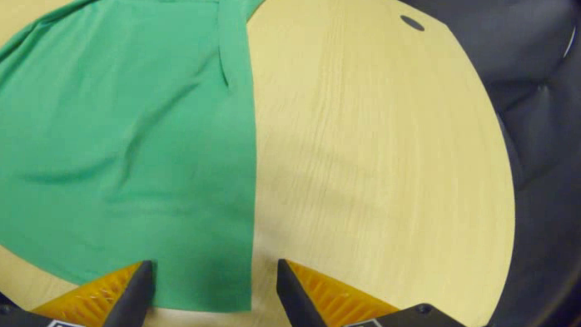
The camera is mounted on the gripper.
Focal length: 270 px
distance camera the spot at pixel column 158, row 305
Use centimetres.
12.3 cm
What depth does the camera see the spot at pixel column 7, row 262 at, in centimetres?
8.9 cm
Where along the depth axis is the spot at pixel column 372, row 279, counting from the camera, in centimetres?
17.0 cm
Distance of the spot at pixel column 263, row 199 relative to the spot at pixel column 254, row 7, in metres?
0.282 m
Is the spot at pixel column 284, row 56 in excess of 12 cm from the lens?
Yes
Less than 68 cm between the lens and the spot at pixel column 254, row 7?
Yes
